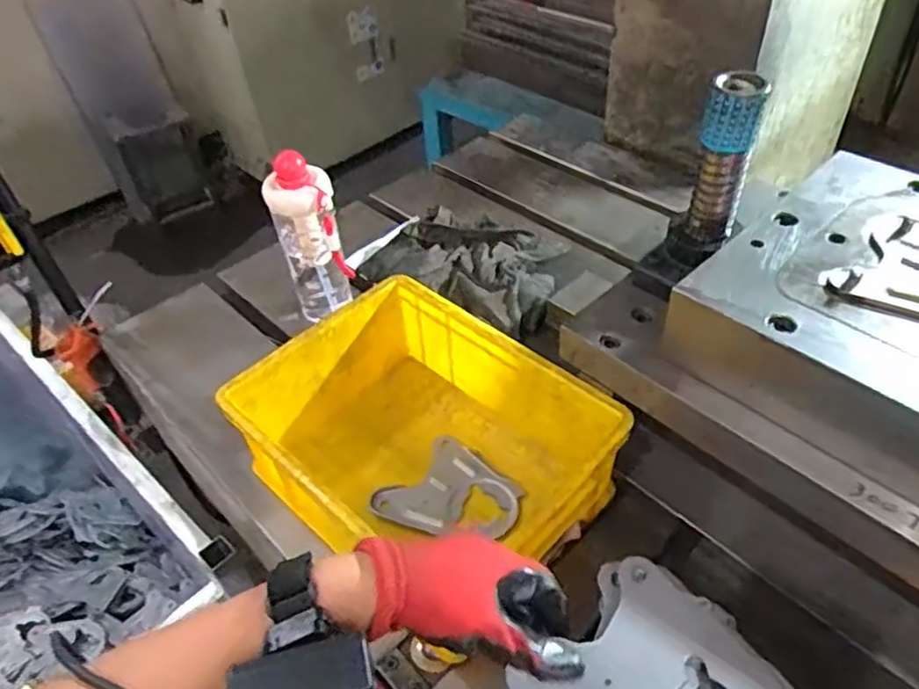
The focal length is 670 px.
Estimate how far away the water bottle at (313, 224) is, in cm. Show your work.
Endpoints: (283, 149), (337, 308)
True span ≈ 22.1 cm
Span in the image = sqrt((337 - 283)^2 + (308 - 149)^2) = 168 px
Distance from the camera = focal length * true span / span in the image = 670 * 22.1 / 168 = 88.1 cm
